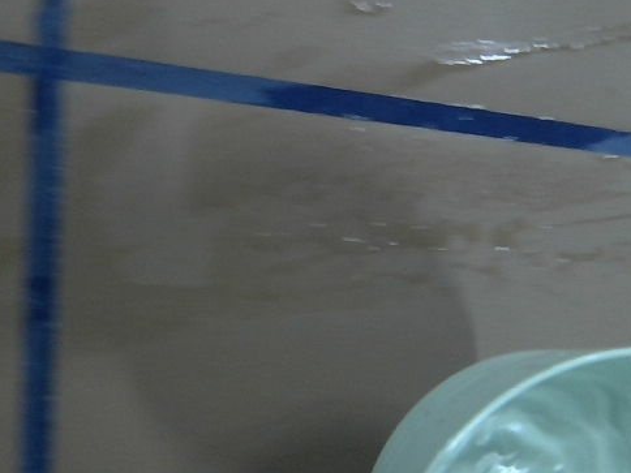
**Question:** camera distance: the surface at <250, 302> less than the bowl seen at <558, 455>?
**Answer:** No.

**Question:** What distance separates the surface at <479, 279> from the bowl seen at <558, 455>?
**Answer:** Around 7.2 centimeters.

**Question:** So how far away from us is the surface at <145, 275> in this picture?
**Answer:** Around 20.3 centimeters.

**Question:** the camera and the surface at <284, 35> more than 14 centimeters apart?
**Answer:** Yes.

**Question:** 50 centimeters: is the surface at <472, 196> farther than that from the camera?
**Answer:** No.

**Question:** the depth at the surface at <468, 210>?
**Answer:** Around 22.8 centimeters.

